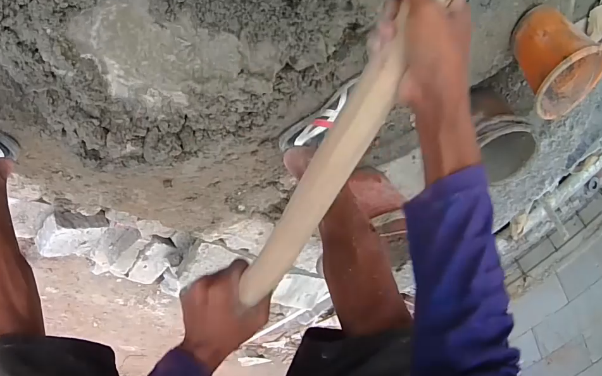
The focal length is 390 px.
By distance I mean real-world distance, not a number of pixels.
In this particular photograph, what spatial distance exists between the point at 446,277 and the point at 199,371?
26.5 centimetres

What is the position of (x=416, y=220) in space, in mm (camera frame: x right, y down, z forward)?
(102, 28, 328)

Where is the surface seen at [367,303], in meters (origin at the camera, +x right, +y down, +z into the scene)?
(0.098, 0.158, 0.523)

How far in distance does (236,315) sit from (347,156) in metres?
0.192

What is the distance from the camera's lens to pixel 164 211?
0.926m

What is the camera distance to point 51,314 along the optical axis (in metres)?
1.638

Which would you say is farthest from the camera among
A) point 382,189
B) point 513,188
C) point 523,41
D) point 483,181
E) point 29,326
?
point 513,188

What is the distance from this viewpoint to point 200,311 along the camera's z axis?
381 mm

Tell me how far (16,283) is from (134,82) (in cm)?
39.3

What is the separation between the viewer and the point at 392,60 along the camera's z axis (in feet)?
1.006

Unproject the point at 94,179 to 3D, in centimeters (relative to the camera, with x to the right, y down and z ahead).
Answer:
(-44.7, -1.8, 76.5)

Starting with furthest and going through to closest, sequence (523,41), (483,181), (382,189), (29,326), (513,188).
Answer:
1. (513,188)
2. (382,189)
3. (523,41)
4. (29,326)
5. (483,181)

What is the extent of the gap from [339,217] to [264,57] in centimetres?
28.3

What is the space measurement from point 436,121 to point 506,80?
3.085ft

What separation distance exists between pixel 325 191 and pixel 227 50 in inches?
14.36

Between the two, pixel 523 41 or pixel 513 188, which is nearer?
pixel 523 41

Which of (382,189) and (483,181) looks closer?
(483,181)

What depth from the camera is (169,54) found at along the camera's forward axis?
1.917 feet

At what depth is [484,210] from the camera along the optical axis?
28.6 cm

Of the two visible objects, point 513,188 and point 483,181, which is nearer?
point 483,181

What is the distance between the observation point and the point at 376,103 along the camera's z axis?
323 millimetres

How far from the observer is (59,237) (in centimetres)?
105.5

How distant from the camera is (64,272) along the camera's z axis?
133.3 cm
